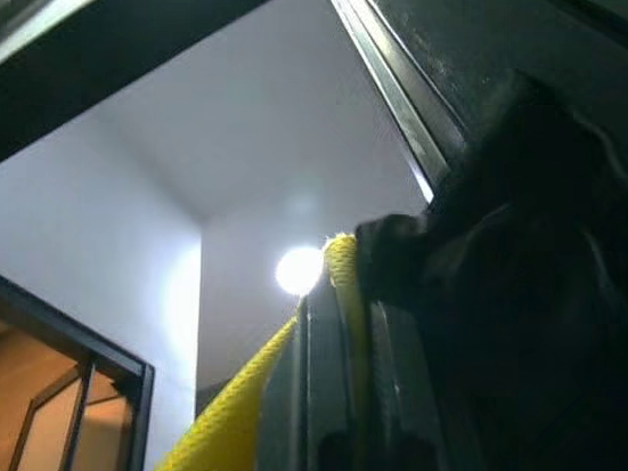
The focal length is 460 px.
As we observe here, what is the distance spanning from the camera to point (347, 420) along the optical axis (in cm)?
6.7

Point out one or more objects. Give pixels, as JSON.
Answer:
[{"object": "round lamp", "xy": [300, 269]}]

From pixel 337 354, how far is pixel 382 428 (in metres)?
0.013

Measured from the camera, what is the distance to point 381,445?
0.220 ft

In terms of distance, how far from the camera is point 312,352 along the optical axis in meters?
0.077

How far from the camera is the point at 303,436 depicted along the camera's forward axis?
0.218 feet

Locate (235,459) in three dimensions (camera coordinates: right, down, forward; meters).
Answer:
(-0.014, 0.040, 0.082)

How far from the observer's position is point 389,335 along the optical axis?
8.1 centimetres

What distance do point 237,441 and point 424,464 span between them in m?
0.036

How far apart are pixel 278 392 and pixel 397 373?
1.9 cm

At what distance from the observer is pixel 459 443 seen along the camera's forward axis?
66 millimetres

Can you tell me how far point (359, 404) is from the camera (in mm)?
72

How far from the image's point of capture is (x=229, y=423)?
85mm

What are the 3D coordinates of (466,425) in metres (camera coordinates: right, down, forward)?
(0.023, 0.028, 0.069)
